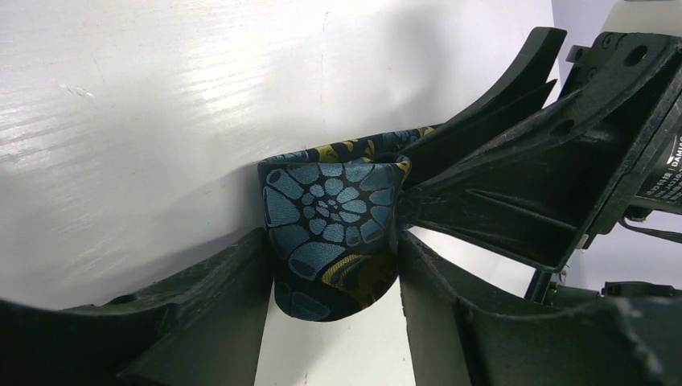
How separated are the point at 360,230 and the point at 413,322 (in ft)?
0.115

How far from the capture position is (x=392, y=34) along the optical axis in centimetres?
22.7

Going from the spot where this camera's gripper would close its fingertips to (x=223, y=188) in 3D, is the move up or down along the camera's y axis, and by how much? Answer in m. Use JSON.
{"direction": "up", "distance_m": 0.020}

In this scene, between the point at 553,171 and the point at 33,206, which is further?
the point at 553,171

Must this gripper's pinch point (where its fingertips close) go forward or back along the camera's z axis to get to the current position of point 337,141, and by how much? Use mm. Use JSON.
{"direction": "forward", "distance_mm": 39}

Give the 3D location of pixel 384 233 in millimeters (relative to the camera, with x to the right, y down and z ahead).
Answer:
(14, 14, 130)

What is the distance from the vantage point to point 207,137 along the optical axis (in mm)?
136

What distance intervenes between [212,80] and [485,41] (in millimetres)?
299

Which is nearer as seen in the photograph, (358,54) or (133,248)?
(133,248)

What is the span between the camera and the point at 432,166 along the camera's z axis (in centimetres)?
21.2

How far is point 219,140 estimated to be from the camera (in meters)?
0.140

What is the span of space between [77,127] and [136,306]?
0.233ft

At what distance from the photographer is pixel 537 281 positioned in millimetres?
475

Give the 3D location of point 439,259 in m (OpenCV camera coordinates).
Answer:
(0.028, 0.019, 0.105)

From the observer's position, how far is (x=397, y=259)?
141 millimetres

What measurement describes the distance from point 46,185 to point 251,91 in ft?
0.263

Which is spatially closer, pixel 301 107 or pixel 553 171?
pixel 553 171

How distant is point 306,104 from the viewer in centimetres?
17.3

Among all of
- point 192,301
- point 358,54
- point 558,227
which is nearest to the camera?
point 192,301

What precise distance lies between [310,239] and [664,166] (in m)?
0.164

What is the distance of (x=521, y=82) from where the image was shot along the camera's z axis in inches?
7.70

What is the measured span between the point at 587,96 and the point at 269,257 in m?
0.142

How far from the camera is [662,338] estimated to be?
3.1cm

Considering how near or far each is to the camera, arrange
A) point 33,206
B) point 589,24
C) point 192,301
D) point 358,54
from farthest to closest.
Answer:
point 589,24 → point 358,54 → point 33,206 → point 192,301

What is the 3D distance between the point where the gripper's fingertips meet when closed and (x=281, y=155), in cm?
4.2

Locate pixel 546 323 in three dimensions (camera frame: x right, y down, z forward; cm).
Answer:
(2.4, 1.5, 4.1)

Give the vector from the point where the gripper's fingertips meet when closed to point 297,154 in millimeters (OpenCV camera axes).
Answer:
(-17, -36, 8)
